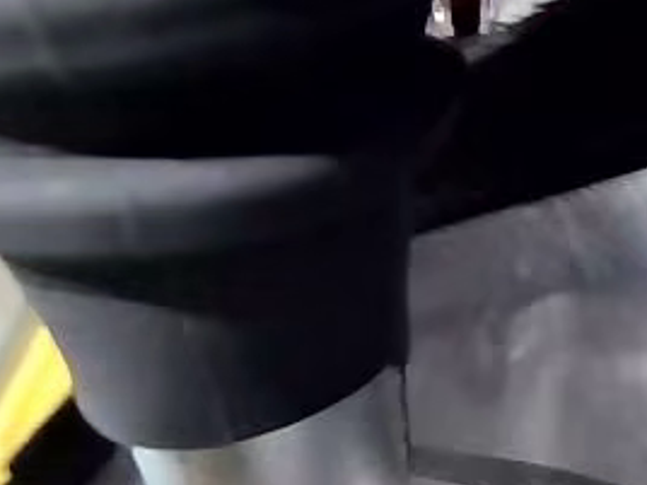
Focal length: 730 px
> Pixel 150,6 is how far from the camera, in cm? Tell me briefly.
Roughly 4.1 centimetres.
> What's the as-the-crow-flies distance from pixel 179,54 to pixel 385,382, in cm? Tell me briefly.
That's roughly 3.0 centimetres.
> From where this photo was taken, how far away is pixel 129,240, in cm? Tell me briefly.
I'd estimate 4.5 centimetres.
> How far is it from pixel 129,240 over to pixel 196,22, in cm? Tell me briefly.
It's about 1.3 centimetres.
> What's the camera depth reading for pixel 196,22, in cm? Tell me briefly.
Around 4.1 centimetres.
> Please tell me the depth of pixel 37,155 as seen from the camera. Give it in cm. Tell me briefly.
About 4.6 centimetres.
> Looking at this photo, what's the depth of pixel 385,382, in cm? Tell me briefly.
The depth is 5.8 centimetres.
